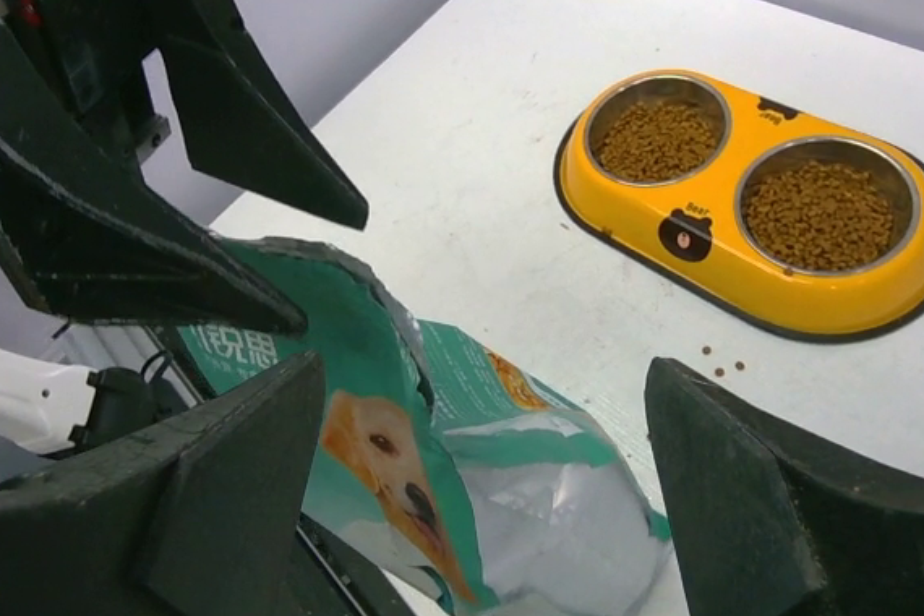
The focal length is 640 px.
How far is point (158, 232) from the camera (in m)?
0.18
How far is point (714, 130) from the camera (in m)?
0.60
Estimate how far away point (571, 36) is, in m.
0.77
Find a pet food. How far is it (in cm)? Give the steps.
Location: (819, 216)
Edge pixels: (744, 216), (892, 216)
Span in the image = 892 - 744 = 148 px
Real span ~ 11.8 cm
Distance from the camera = focal length * real span / span in the image = 640 * 11.8 / 148 = 51.0 cm
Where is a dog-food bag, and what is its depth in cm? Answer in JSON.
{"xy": [459, 474], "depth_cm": 23.8}
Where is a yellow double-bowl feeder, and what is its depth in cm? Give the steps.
Location: (683, 224)
Edge pixels: (722, 304), (793, 111)
Span in the image = sqrt((793 - 722)**2 + (304 - 111)**2) = 206 px
Real span ~ 18.9 cm
Distance from the camera = focal length * real span / span in the image = 640 * 18.9 / 206 = 58.7 cm
